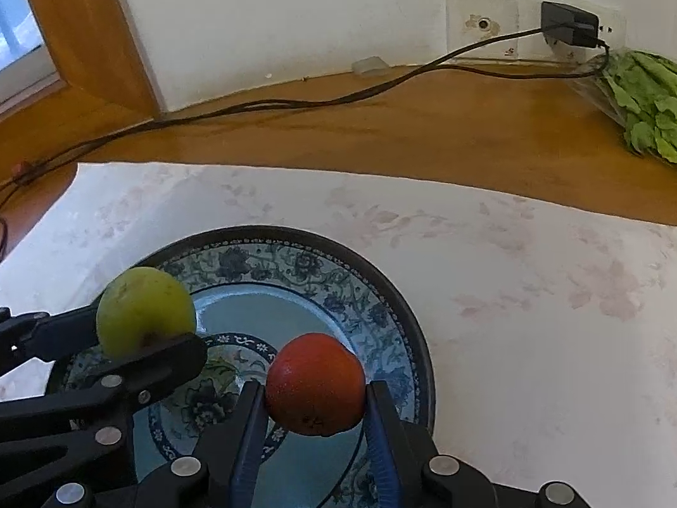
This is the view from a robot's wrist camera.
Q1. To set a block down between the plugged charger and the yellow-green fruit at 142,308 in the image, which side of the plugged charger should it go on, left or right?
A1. left

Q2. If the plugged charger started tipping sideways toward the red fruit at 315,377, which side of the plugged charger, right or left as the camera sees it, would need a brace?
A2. left

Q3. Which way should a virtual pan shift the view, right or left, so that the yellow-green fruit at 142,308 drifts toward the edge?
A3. right

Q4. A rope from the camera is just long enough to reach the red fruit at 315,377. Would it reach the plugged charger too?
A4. no

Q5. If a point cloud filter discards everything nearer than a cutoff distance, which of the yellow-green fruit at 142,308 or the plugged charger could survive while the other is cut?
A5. the plugged charger

